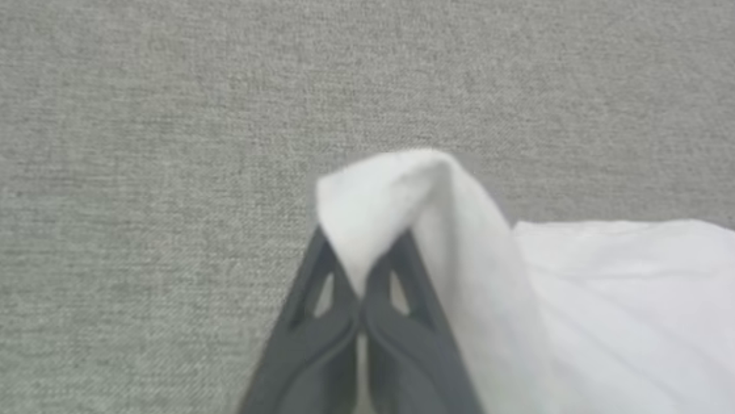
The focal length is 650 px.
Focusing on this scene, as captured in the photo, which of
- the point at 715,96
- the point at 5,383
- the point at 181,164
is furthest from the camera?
the point at 715,96

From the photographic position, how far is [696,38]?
0.784 ft

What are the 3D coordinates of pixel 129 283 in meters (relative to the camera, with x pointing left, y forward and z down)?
(0.054, 0.147, 0.017)

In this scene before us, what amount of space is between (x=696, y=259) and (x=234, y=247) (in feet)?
0.41

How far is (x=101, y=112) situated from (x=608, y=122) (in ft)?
0.50

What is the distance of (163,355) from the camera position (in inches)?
5.52

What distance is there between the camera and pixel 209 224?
15.8 cm

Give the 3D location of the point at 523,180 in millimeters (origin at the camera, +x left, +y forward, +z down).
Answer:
(-45, 185, -8)

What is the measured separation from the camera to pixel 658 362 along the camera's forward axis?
15.2cm

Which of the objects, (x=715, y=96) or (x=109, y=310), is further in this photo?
(x=715, y=96)

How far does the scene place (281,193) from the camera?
16.7 cm

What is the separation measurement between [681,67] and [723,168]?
0.04 m

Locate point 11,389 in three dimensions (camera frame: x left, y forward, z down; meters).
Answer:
(0.072, 0.132, 0.037)

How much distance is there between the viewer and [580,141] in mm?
197

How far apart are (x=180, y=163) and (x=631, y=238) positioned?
0.12 m

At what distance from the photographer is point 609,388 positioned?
0.473 ft

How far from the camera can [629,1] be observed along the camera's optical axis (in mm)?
244

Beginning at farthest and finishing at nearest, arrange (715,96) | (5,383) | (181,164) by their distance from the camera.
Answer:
(715,96)
(181,164)
(5,383)

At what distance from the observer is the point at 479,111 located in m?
0.20

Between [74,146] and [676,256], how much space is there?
0.16m

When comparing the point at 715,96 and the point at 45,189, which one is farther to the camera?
the point at 715,96

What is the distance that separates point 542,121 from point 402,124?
1.81 inches

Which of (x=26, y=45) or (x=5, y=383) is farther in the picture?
(x=26, y=45)
